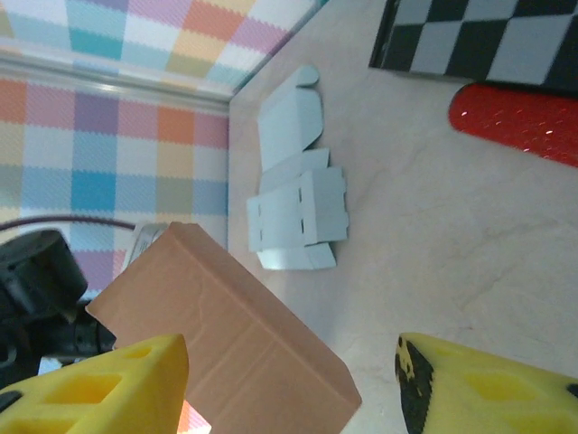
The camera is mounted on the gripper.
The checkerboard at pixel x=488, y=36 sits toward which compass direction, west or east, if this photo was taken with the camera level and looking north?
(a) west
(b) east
b
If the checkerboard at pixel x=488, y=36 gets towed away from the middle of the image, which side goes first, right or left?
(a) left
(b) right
b
